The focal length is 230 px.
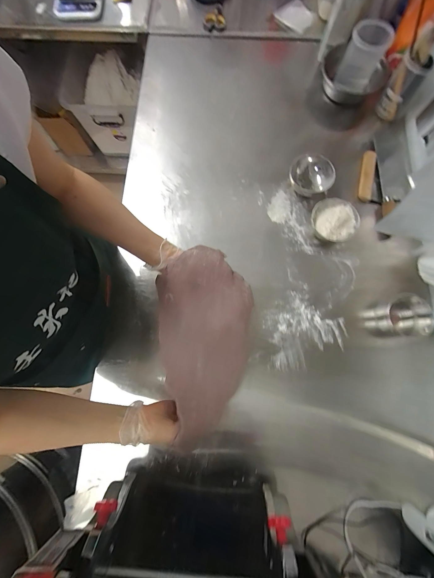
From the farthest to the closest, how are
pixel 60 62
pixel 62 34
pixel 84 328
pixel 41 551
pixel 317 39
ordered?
pixel 60 62, pixel 62 34, pixel 317 39, pixel 84 328, pixel 41 551

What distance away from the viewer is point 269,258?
0.609 m

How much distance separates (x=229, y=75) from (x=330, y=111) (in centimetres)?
36.1

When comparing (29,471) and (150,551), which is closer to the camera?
(150,551)

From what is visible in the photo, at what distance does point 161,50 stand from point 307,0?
1.664ft

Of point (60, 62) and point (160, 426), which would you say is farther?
point (60, 62)

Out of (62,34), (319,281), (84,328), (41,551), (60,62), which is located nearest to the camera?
(41,551)

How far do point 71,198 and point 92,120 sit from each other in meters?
1.114

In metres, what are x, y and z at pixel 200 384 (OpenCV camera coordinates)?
(-0.035, 0.199, 0.489)

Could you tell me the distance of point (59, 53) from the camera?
1.099m

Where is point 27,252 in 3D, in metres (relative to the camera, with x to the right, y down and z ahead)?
(-0.192, -0.037, 0.238)

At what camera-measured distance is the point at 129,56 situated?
1.223 meters

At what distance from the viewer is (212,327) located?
47.2cm

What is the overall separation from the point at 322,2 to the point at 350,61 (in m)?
0.351

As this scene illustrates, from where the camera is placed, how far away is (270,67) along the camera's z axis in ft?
2.648

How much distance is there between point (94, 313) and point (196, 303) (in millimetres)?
198

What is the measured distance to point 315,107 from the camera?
731 mm

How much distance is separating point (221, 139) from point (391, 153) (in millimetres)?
517

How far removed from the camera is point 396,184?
63.0cm

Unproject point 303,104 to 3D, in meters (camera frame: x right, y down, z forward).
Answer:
(0.273, -0.580, 0.736)

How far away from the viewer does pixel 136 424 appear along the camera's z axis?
40.7cm

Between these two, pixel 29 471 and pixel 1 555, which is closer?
pixel 1 555

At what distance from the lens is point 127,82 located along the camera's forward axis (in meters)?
1.170
